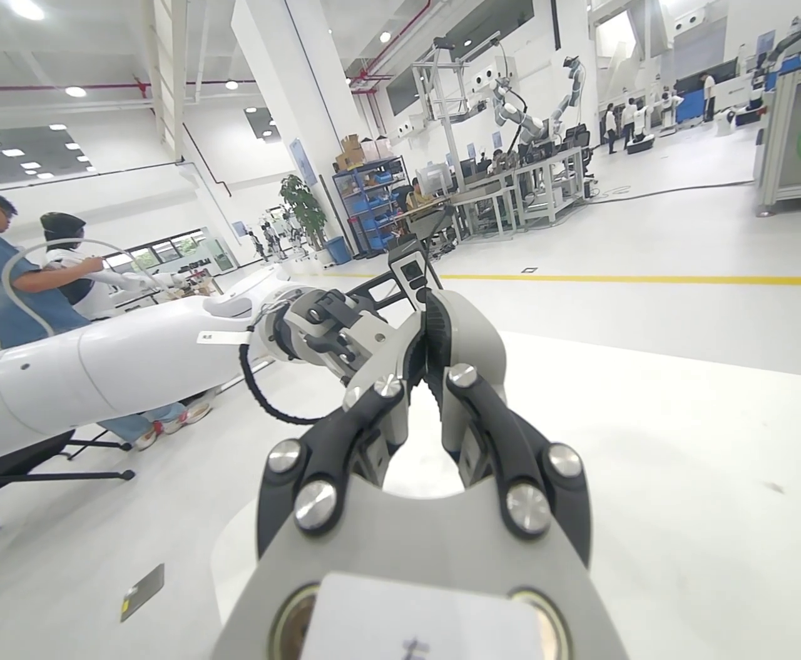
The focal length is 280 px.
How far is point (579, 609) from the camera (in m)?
0.047
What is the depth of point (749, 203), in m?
2.443
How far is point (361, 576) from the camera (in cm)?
4.9
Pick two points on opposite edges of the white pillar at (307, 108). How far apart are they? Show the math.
Actual span ≈ 129.1 cm
Endpoints: (276, 122), (349, 92)
Apparent span = sqrt((349 - 276)^2 + (122 - 92)^2) = 79 px
